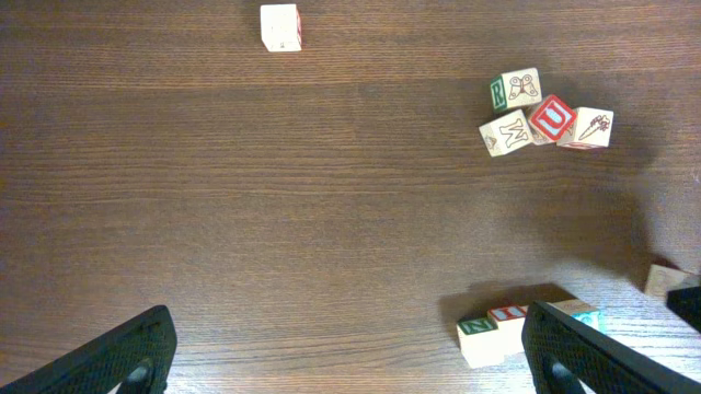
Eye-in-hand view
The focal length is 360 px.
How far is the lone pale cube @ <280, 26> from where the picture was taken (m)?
0.302 m
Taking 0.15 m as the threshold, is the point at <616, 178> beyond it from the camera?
yes
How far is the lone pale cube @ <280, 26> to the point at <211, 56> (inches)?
3.1 in
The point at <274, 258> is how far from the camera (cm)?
34.0 cm
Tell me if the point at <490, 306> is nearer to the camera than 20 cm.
no
